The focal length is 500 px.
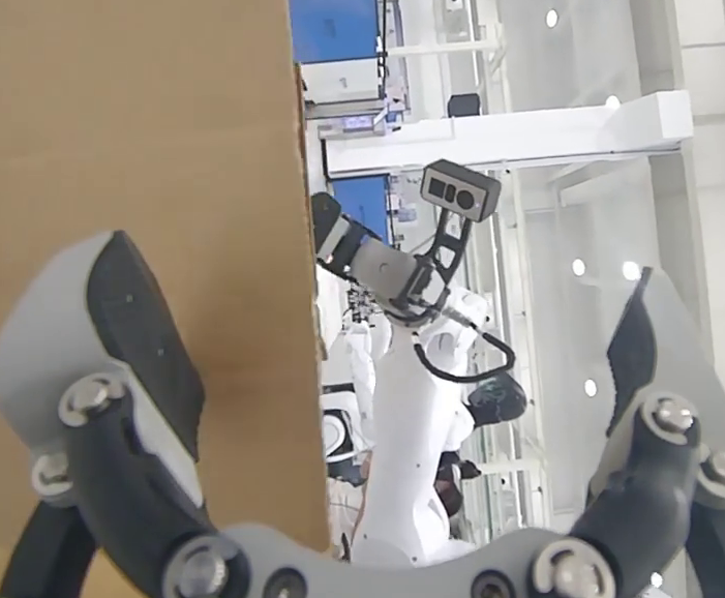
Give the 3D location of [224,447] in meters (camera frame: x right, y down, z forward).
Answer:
(-0.038, 0.041, 0.143)

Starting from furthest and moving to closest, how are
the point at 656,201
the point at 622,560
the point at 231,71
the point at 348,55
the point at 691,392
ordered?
the point at 656,201
the point at 348,55
the point at 231,71
the point at 691,392
the point at 622,560

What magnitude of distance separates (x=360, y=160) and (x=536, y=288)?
2956mm

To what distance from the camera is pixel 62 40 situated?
13.3 centimetres

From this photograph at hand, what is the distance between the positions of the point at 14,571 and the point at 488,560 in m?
0.07

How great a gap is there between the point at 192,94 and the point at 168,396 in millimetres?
82

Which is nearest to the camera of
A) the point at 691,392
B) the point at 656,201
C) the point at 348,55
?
the point at 691,392

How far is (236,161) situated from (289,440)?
0.255 feet

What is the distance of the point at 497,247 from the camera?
6.99 m

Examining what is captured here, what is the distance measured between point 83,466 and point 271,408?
6.9cm

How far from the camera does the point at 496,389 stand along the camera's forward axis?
2.03 meters

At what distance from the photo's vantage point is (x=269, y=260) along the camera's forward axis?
0.13m

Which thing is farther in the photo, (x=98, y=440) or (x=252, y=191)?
(x=252, y=191)

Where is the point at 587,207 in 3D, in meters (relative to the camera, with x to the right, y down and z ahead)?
(2.926, -1.176, 6.188)

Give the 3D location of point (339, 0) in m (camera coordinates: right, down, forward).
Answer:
(-0.181, -2.276, 3.546)

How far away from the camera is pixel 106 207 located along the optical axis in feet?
0.45

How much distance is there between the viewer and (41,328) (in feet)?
0.27

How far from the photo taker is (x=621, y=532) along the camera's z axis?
0.218 ft

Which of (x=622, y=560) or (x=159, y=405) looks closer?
(x=622, y=560)

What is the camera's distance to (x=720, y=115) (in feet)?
14.09

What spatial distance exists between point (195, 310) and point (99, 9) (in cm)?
8.9

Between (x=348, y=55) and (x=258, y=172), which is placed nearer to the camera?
(x=258, y=172)

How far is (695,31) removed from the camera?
13.703 ft
